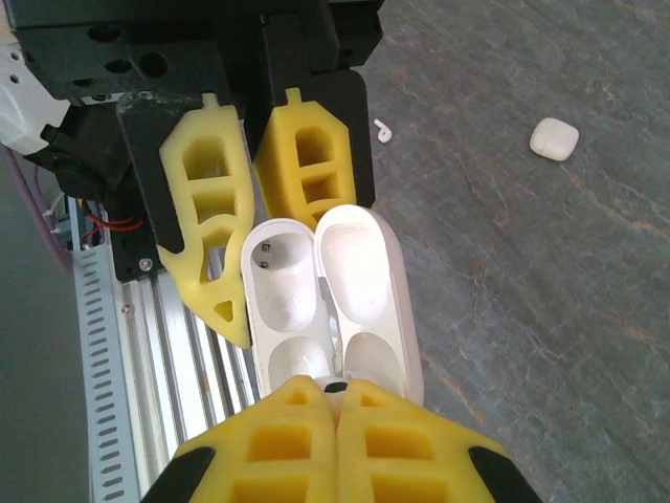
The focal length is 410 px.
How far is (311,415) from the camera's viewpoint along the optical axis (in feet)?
0.241

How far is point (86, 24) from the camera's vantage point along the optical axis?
0.284 ft

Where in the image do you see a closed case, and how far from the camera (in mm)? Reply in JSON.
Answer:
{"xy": [554, 139], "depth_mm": 436}

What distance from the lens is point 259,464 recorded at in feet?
0.194

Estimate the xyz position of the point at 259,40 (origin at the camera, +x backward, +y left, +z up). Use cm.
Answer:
(-10.0, 2.0, 5.1)

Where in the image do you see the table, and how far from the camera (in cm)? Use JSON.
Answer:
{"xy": [543, 314], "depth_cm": 39.1}

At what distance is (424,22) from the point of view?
53.8 cm

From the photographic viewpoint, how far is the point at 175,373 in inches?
15.67

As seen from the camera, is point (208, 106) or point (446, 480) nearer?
point (446, 480)

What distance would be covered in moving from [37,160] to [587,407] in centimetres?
51.7

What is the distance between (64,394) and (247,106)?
415 mm

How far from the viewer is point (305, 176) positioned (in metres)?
0.110

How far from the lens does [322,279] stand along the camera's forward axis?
0.106 meters

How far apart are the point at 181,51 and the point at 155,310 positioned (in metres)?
0.380

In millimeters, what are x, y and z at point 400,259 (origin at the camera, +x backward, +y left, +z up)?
(-100, -15, -3)

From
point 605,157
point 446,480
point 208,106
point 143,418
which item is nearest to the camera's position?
point 446,480

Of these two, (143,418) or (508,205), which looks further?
(508,205)

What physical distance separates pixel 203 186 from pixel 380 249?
4.6cm

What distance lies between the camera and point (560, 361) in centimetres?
37.5
